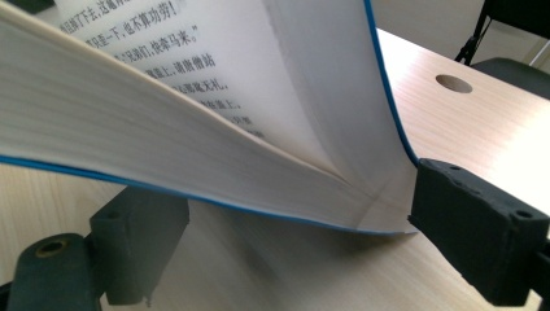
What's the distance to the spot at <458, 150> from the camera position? The depth is 28.3 cm.
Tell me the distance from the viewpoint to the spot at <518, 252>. Somewhere near 6.5 cm.
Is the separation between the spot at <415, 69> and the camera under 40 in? yes
